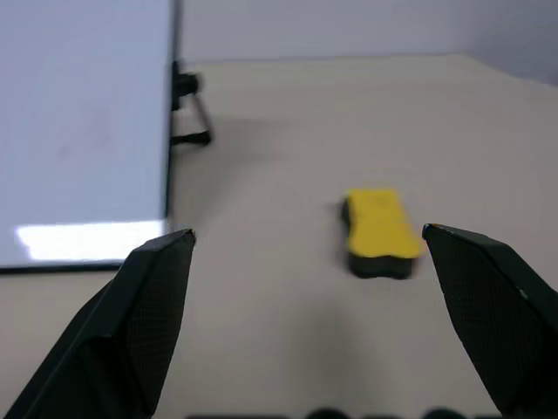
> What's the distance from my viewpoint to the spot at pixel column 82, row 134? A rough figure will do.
8 in.
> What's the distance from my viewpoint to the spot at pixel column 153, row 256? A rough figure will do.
3 in.
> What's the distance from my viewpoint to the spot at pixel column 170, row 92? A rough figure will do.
8 in.
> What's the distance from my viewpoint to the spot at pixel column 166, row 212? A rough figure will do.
8 in.
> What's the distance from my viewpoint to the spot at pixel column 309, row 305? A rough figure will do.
7 in.
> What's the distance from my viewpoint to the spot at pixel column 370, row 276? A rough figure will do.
8 in.
